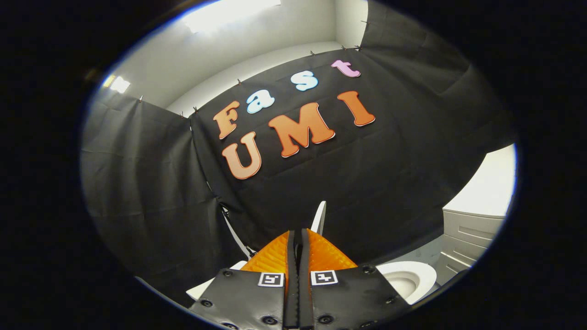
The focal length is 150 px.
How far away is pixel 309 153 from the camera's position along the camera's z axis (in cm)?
95.3

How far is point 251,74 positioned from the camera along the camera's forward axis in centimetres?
116.0

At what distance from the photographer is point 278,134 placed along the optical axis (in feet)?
3.268

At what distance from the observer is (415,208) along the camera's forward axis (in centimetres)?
79.7

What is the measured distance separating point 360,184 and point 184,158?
133.3cm

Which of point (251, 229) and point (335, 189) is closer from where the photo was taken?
point (335, 189)

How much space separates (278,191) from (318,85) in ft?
3.089

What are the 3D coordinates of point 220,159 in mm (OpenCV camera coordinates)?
(-639, -107, 1124)

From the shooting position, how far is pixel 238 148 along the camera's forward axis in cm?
106.5

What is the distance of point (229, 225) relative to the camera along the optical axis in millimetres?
1089

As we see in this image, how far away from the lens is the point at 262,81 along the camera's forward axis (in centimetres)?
105.7

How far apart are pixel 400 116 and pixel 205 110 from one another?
1.687 m

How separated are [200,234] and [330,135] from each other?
3.792 feet

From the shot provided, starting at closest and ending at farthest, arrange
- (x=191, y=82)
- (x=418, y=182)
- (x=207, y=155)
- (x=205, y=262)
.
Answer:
(x=205, y=262)
(x=418, y=182)
(x=207, y=155)
(x=191, y=82)

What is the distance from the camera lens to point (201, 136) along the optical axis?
1.127 metres

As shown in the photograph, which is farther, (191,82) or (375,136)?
(191,82)

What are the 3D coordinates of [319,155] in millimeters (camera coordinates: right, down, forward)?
(137, -112, 940)
